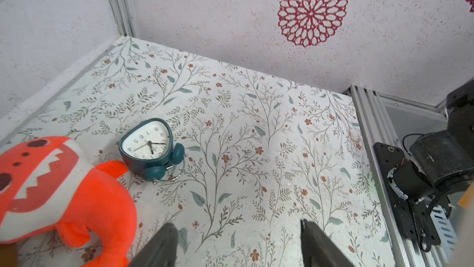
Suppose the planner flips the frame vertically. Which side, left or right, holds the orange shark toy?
left

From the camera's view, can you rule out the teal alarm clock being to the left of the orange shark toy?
yes

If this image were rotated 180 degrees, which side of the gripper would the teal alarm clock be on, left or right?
right

